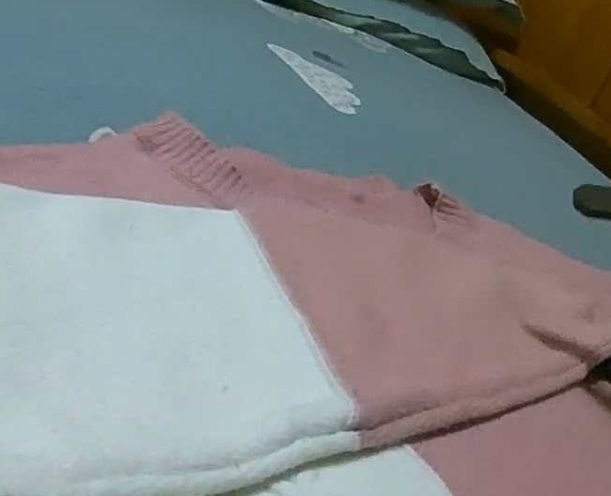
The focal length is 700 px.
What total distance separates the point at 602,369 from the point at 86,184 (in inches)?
10.67

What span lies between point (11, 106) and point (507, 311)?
0.865 ft

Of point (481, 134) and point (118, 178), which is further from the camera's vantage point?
point (481, 134)

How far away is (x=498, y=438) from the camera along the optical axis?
256mm

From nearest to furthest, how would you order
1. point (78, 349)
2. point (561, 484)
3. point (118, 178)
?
point (78, 349) < point (561, 484) < point (118, 178)

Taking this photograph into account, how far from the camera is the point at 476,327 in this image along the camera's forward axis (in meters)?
0.311

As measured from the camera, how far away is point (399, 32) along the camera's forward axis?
98.1 cm

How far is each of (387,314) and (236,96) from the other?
235 millimetres

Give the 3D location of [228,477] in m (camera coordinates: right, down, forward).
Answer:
(-0.019, 0.060, 0.175)

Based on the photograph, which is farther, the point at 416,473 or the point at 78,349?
the point at 416,473

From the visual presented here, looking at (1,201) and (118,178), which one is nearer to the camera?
(1,201)

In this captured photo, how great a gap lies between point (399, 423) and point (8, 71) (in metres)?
0.280

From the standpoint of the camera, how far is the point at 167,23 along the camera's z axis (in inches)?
22.38

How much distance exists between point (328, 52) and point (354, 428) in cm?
58.2

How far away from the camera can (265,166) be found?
36.3 centimetres

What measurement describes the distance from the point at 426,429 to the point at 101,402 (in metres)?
0.116

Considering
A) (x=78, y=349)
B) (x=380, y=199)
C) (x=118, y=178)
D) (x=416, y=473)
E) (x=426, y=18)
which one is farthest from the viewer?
(x=426, y=18)

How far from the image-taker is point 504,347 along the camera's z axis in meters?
0.308

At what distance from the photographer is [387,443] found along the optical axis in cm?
22.1

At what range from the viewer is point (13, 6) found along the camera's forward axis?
461 mm

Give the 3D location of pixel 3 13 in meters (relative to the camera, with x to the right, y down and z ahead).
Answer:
(-0.200, -0.171, 0.438)

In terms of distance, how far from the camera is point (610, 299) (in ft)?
1.541

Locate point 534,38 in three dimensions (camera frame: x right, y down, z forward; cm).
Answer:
(38.5, -35.2, 108.7)
